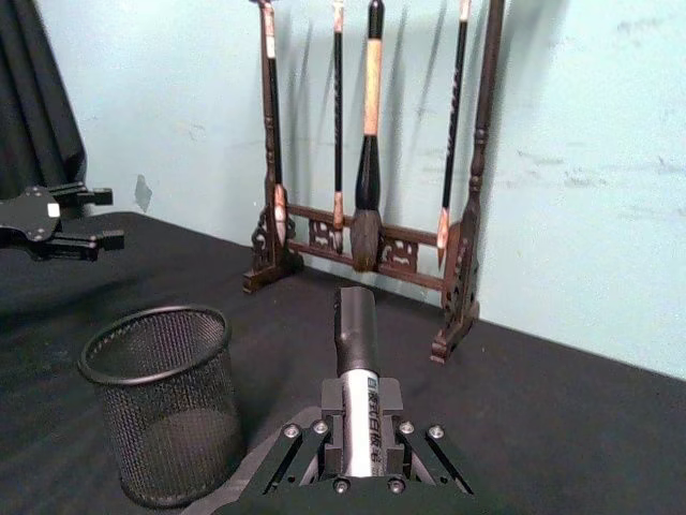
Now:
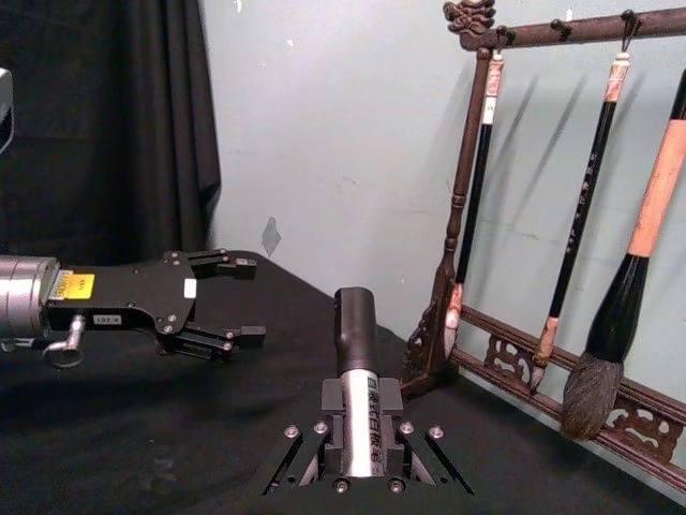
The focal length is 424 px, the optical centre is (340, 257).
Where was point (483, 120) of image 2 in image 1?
[268, 55]
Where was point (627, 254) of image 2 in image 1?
[364, 135]
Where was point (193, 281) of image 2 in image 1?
[55, 205]
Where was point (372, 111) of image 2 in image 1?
[205, 62]
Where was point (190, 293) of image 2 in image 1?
[54, 213]
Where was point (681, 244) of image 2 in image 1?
[411, 129]
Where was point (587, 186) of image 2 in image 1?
[337, 94]
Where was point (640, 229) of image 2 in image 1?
[367, 116]
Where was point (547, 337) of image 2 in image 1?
[337, 208]
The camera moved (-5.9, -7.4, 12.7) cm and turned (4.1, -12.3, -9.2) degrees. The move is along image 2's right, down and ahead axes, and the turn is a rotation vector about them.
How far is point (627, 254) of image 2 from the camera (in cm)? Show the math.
In image 1: (364, 135)
Lens distortion: small
Without the rotation = (364, 135) rotated by (-4.1, 12.3, 9.2) degrees = (474, 176)
Parallax in x = 474 - 627 = -153 px
Pixels from centre = 474 - 340 = 134 px
Depth = (focal length × move right - pixels from centre × move ahead) / parallax = (424 × (-5.9) - 134 × 12.7) / (-153) = (-2501.6 - 1701.8) / (-153) = -4203.4 / (-153) = 27.5 cm
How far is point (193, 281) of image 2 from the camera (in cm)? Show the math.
In image 1: (55, 205)
Lens distortion: small
Without the rotation = (55, 205) rotated by (-4.1, 12.3, 9.2) degrees = (181, 206)
Parallax in y = 206 - 281 = -75 px
Pixels from centre = 206 - 257 = -51 px
Depth = (focal length × move down - pixels from centre × move ahead) / parallax = (424 × (-7.4) - (-51) × 12.7) / (-75) = (-3137.6 - (-647.7)) / (-75) = -2489.9 / (-75) = 33.2 cm
